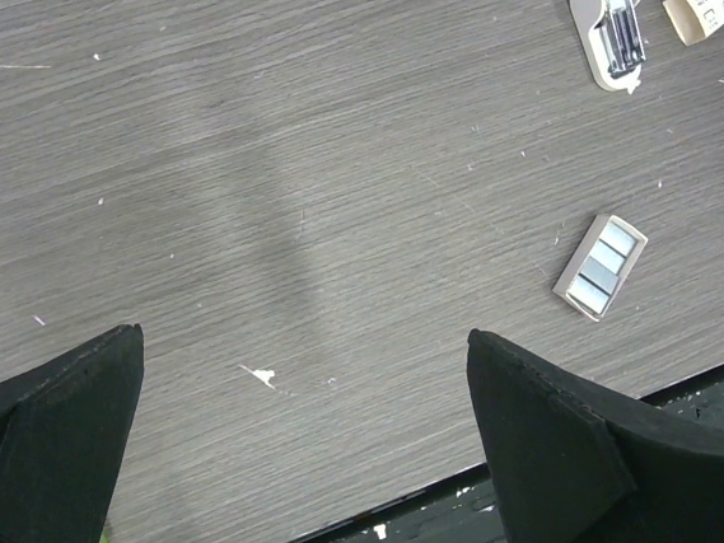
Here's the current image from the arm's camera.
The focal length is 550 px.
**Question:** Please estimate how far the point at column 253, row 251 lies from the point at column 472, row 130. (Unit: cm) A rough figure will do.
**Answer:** Best guess: 14 centimeters.

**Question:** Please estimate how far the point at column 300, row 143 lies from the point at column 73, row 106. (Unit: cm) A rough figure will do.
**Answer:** Best guess: 12 centimeters.

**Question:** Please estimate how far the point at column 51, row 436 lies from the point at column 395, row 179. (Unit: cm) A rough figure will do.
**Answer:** Best guess: 25 centimeters.

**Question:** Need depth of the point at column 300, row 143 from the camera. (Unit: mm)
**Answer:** 296 millimeters, roughly.

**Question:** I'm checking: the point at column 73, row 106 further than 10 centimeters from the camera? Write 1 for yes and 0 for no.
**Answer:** 1

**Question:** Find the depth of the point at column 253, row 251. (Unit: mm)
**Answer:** Close to 295 millimeters.

